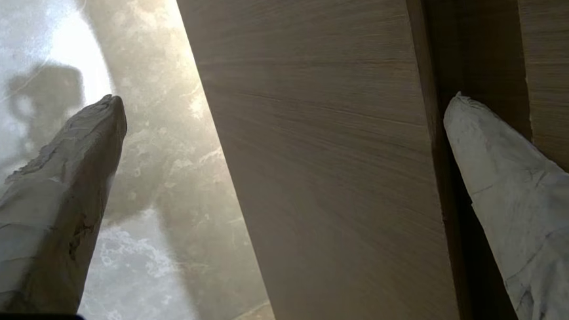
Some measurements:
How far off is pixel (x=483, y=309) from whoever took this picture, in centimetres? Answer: 14.1 cm
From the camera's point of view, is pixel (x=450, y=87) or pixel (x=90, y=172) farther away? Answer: pixel (x=450, y=87)
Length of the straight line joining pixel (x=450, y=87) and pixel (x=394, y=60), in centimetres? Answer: 1.8 cm
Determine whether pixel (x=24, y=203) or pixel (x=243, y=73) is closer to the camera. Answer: pixel (x=24, y=203)
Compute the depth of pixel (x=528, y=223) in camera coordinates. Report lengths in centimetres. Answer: 8.1 cm
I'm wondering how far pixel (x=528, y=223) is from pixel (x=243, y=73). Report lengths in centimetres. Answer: 17.4 cm
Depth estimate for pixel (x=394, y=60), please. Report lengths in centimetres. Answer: 12.1 cm
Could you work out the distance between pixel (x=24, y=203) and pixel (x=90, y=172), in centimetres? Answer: 1.7 cm
